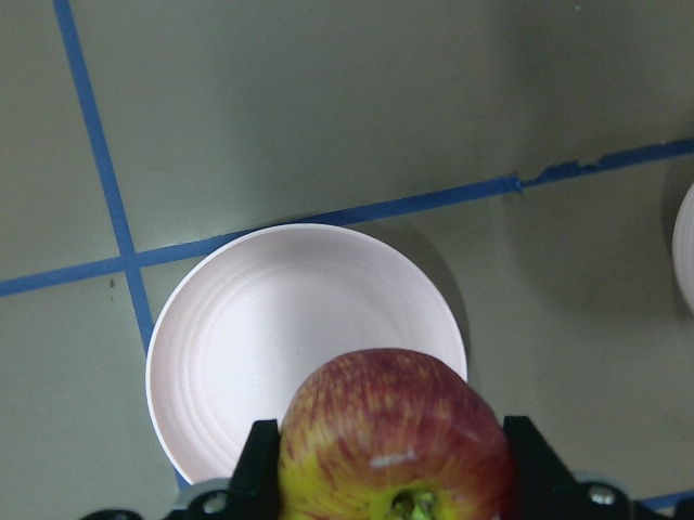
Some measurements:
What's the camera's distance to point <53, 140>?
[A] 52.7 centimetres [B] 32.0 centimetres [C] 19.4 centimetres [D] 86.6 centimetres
B

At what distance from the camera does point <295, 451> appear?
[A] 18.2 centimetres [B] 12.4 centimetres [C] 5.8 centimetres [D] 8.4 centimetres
B

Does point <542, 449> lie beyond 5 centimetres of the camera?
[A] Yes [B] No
A

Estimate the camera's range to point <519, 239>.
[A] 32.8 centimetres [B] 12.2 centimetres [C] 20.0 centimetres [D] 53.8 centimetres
A

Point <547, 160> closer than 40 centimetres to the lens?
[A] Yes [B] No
A

